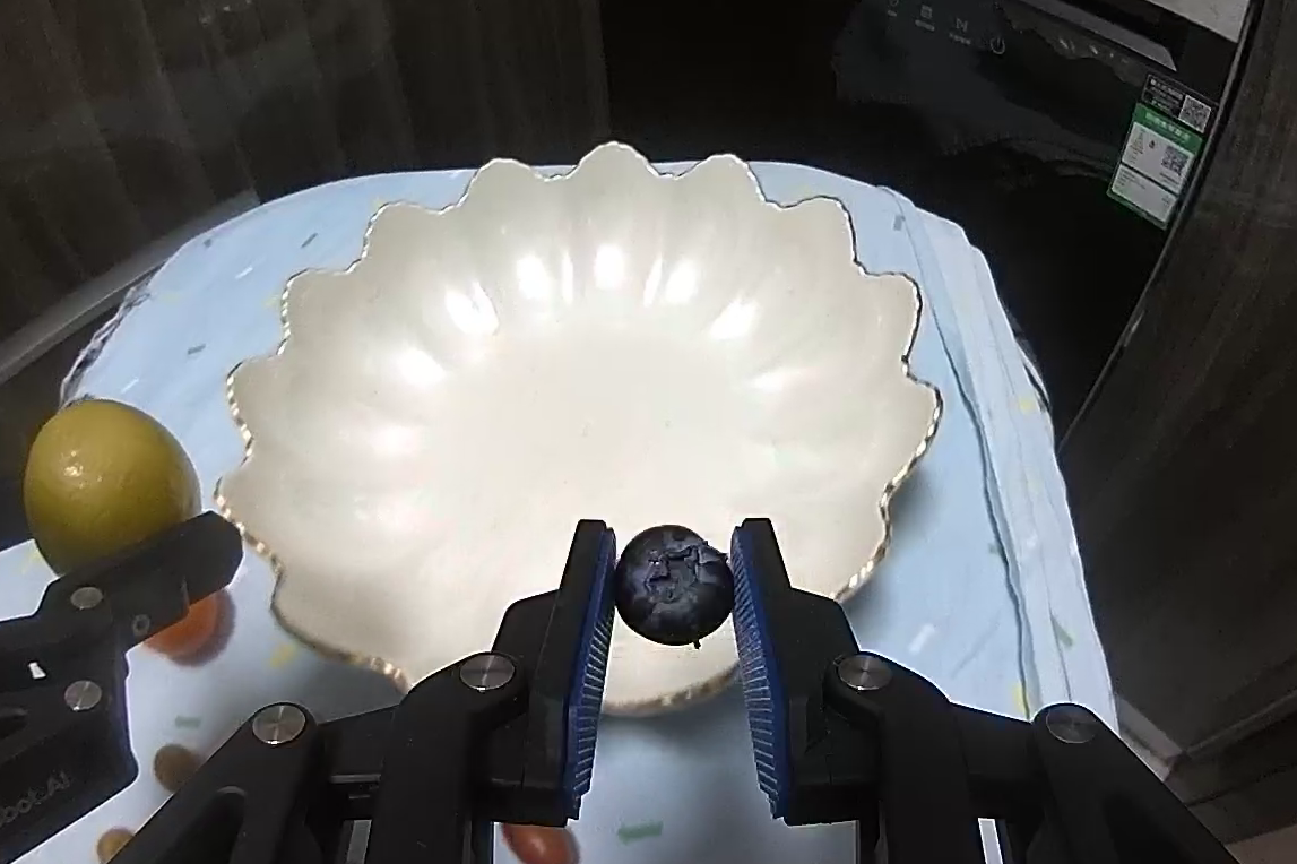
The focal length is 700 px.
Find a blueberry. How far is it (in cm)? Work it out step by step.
Position in the image: (676, 590)
Opposite edges: (624, 548), (718, 625)
Span in the image = √((718 − 624)² + (625 − 548)²) = 122 px
True span ≈ 2.0 cm
Distance from the camera = focal length × true span / span in the image = 700 × 2.0 / 122 = 11.5 cm
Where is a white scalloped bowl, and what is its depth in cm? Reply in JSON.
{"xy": [614, 340], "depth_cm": 34.6}
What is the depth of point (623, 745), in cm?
21.7
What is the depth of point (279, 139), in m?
0.576
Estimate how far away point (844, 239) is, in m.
0.300
